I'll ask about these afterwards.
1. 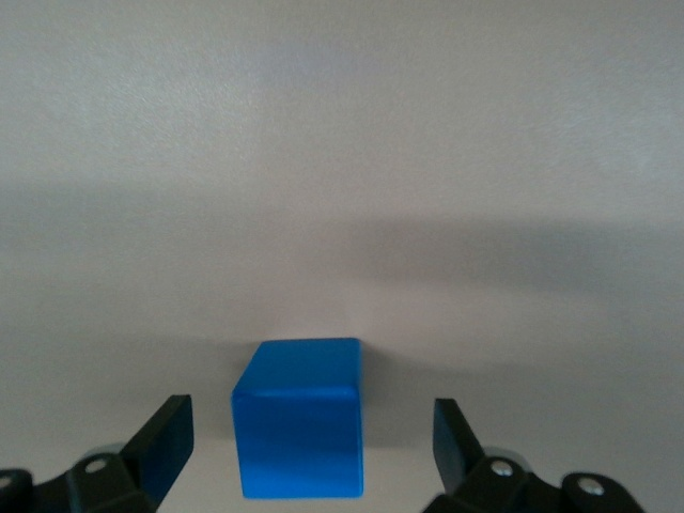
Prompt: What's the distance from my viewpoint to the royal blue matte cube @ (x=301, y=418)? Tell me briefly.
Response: About 159 mm from the camera.

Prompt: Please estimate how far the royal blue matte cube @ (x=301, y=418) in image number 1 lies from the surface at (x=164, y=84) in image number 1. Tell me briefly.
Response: Close to 152 mm.

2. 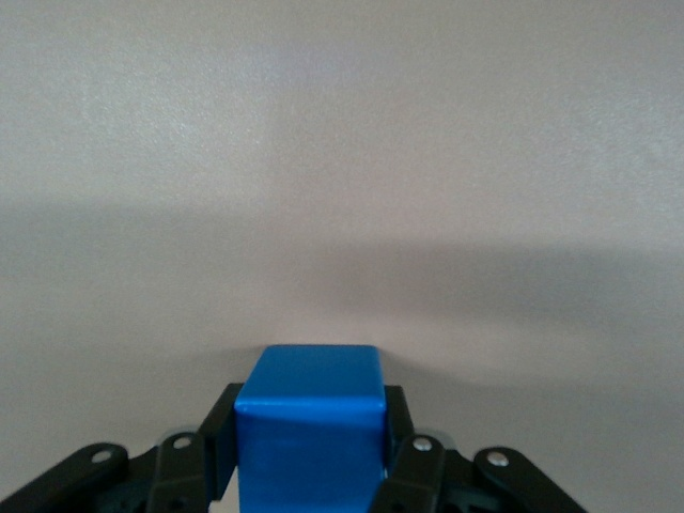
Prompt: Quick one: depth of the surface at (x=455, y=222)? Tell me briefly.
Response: Close to 166 mm.

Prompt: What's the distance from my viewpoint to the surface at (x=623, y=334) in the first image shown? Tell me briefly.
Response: 193 mm or so.

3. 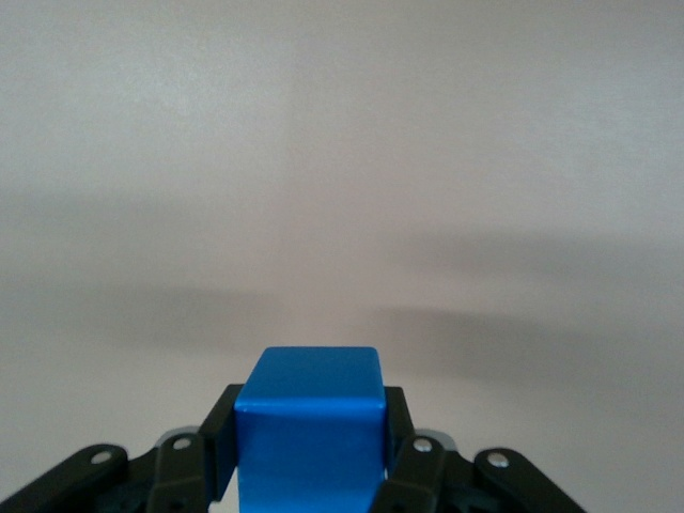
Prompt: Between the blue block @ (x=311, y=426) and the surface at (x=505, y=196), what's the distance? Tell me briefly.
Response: Roughly 245 mm.

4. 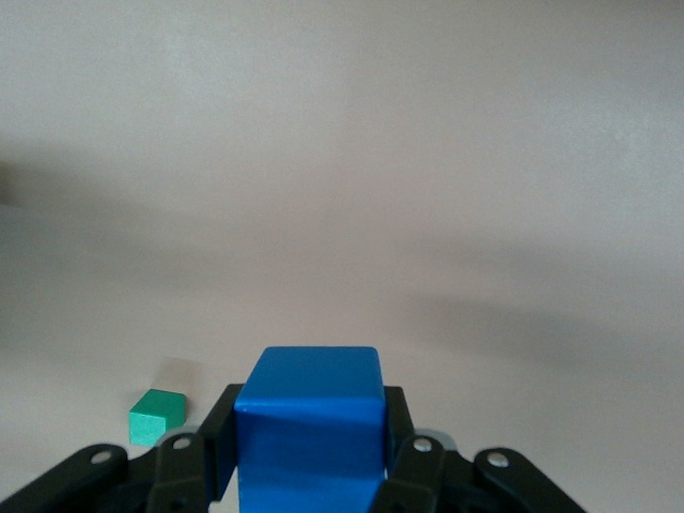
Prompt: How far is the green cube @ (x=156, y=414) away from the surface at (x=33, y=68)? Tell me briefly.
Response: Around 415 mm, point to point.

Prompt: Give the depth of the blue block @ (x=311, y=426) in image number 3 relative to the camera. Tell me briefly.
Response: 126 mm, roughly.

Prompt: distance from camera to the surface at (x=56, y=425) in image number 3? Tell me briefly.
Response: About 381 mm from the camera.

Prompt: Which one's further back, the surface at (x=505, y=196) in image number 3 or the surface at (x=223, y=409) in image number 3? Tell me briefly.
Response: The surface at (x=505, y=196) in image number 3 is deeper.

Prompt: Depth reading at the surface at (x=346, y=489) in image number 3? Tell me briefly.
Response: The camera is 127 mm from the surface at (x=346, y=489) in image number 3.

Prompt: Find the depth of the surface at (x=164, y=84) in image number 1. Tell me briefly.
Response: The camera is 178 mm from the surface at (x=164, y=84) in image number 1.

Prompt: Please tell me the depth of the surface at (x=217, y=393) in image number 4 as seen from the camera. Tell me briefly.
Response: About 538 mm.

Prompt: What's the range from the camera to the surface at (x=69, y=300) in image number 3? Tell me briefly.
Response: The depth is 351 mm.

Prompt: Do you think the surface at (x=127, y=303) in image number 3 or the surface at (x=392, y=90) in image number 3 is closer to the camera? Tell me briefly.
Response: It's the surface at (x=392, y=90) in image number 3.

